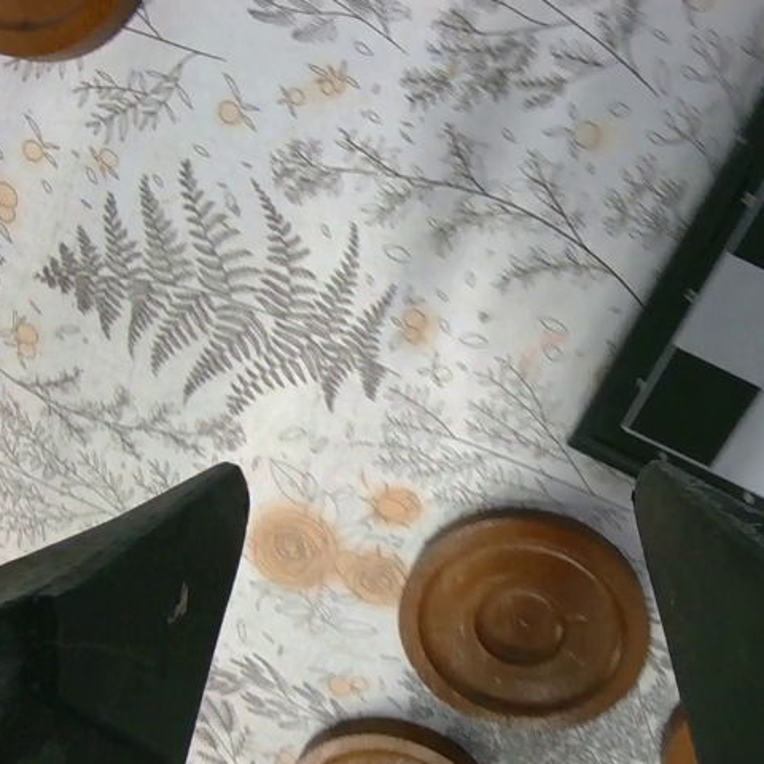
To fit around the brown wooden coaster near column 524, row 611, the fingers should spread 0.107 metres.
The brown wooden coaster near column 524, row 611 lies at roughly 0.302 metres from the camera.
